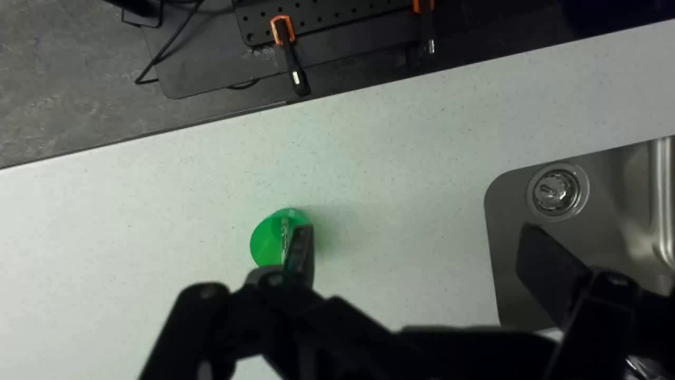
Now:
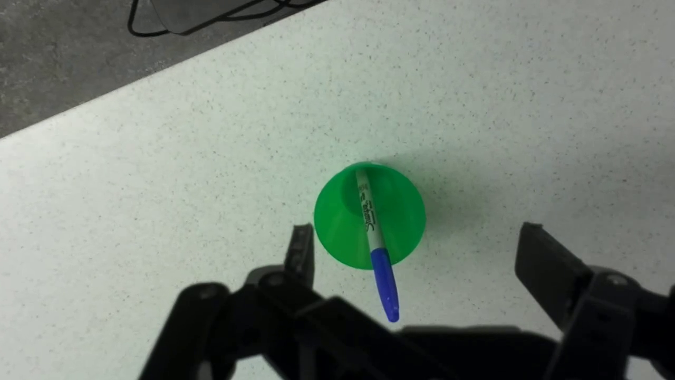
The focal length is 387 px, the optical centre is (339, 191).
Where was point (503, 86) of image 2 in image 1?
[376, 173]
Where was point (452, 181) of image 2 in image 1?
[341, 225]
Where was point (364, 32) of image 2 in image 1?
[296, 130]
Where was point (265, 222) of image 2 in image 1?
[219, 238]
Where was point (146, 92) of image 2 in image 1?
[150, 145]
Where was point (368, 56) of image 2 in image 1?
[297, 144]
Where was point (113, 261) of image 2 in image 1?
[107, 253]
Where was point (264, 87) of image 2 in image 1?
[229, 153]
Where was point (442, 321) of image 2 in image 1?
hidden
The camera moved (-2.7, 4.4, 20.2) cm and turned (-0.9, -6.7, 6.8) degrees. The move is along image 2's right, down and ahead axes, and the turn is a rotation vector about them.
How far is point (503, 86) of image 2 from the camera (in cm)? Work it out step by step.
Match in image 1: (376, 173)
Lens distortion: small
With the camera's turn undone = (376, 173) rotated by (0.9, 6.7, -6.8) degrees = (420, 159)
Shift in x = 420 − 503 = -83 px
Pixels from centre = 420 − 339 = 81 px
Depth = (focal length × move right − pixels from centre × move ahead) / shift = (387 × (-2.7) − 81 × 20.2) / (-83) = (-1044.9 − 1636.2) / (-83) = -2681.1 / (-83) = 32.3 cm
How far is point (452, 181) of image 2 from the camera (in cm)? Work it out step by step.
Match in image 1: (341, 225)
Lens distortion: small
With the camera's turn undone = (341, 225) rotated by (0.9, 6.7, -6.8) degrees = (390, 216)
Shift in x = 390 − 452 = -62 px
Pixels from centre = 390 − 339 = 51 px
Depth = (focal length × move right − pixels from centre × move ahead) / shift = (387 × (-2.7) − 51 × 20.2) / (-62) = (-1044.9 − 1030.2) / (-62) = -2075.1 / (-62) = 33.5 cm
